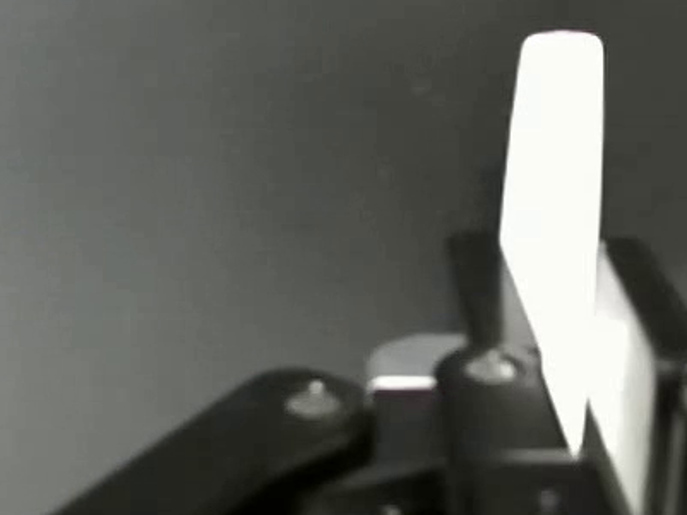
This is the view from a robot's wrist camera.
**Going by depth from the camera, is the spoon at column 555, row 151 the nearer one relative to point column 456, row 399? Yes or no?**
no

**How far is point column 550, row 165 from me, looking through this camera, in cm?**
The distance from the camera to point column 550, row 165 is 16.2 cm.

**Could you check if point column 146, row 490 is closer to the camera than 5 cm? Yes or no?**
no

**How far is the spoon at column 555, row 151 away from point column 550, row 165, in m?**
A string stretched from the spoon at column 555, row 151 to point column 550, row 165 would measure 0.002 m.

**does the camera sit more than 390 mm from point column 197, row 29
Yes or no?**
no

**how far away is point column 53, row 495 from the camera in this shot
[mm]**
From where the picture was taken, point column 53, row 495 is about 208 mm away.

